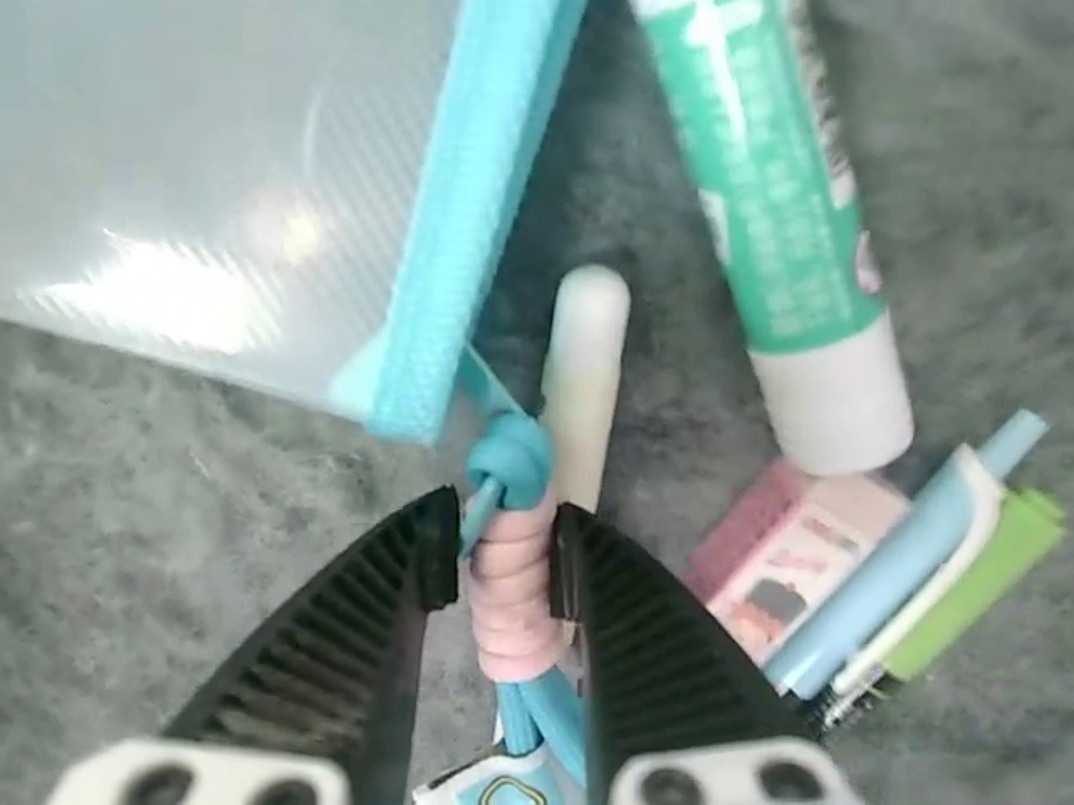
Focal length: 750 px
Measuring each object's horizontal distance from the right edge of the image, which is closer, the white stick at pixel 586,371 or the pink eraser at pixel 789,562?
the pink eraser

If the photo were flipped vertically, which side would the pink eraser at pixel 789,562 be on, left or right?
right

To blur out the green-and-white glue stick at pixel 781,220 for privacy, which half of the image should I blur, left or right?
right

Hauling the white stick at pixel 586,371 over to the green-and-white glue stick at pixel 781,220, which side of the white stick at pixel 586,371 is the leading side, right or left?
right

